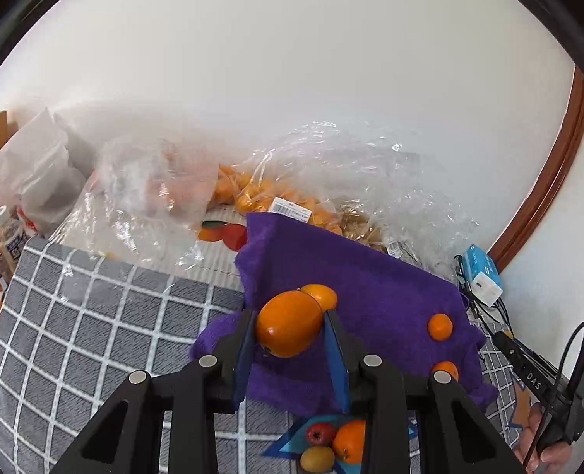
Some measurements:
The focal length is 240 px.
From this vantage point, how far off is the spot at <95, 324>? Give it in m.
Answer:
About 0.152 metres
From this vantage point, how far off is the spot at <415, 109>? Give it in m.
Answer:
About 0.331 metres
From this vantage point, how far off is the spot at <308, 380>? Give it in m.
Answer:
About 0.186 metres
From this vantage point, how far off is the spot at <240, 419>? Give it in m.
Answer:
About 0.146 metres
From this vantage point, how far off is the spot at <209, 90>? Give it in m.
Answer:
About 0.313 metres
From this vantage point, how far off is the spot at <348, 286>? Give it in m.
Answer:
About 0.296 metres
